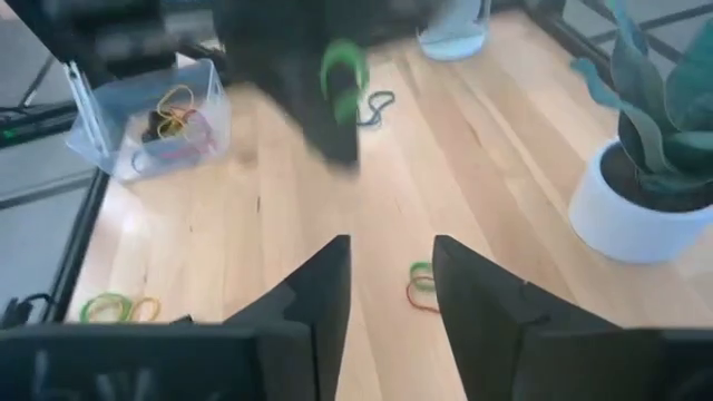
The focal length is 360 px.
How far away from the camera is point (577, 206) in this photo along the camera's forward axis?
13.87 inches

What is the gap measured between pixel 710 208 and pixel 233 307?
0.423 m

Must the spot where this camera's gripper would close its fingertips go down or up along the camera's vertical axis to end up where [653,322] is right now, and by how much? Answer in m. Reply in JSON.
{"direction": "down", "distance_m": 0.085}

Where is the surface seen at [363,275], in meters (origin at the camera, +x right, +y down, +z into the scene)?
(0.009, 0.078, 0.371)

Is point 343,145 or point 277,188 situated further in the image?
point 277,188

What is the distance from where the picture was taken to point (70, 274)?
43.6 centimetres

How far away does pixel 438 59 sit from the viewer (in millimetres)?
579

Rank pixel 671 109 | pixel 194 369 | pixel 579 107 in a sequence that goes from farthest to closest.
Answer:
1. pixel 579 107
2. pixel 671 109
3. pixel 194 369

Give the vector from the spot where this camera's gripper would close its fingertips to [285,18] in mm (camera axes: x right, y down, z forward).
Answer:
(-40, -95, 43)

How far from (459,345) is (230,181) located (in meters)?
0.450

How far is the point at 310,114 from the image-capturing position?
17.4cm

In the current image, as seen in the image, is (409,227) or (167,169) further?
(167,169)

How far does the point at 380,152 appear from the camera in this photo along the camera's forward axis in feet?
1.559

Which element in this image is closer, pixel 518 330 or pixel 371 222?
pixel 518 330

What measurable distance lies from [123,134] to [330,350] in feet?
2.083

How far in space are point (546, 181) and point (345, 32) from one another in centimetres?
32.7

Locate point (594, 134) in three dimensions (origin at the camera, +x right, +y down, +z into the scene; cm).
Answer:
(28.8, -7.8, 43.1)

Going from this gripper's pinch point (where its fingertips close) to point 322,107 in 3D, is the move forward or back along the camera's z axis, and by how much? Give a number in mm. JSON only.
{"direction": "forward", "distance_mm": 63}

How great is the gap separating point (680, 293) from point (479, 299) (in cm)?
35.0

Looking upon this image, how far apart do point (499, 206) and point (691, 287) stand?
0.172m

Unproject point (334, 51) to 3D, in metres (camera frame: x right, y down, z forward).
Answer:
(-0.009, -0.067, 0.166)

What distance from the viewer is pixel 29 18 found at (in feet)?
1.615

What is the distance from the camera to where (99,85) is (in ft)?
1.846

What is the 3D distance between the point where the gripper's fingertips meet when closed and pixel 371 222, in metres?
0.300

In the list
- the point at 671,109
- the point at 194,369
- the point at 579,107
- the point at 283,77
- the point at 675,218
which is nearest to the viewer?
the point at 194,369

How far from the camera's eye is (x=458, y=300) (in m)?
0.087

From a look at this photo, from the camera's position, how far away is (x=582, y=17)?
0.558 m
